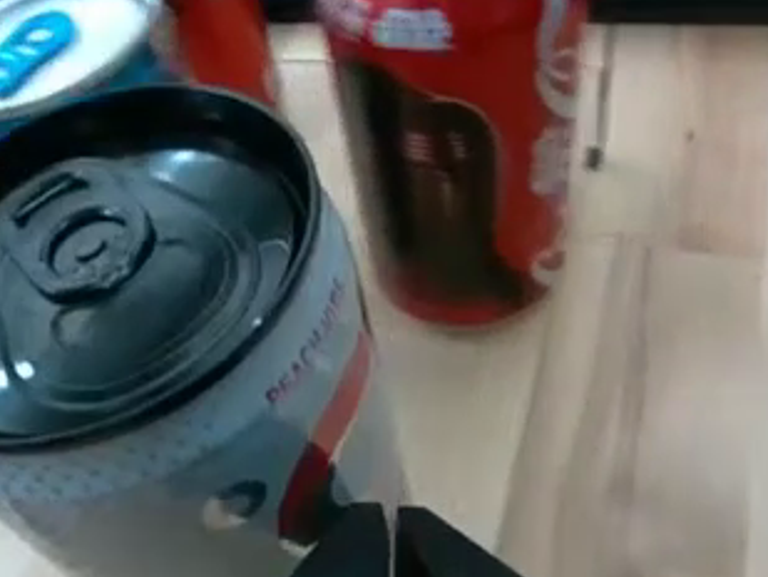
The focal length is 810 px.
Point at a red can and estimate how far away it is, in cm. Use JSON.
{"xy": [453, 18], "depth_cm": 17.5}
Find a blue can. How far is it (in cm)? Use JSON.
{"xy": [50, 38], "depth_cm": 16.2}
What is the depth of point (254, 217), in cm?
10.6
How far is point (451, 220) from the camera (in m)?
0.221
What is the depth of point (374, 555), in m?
0.087
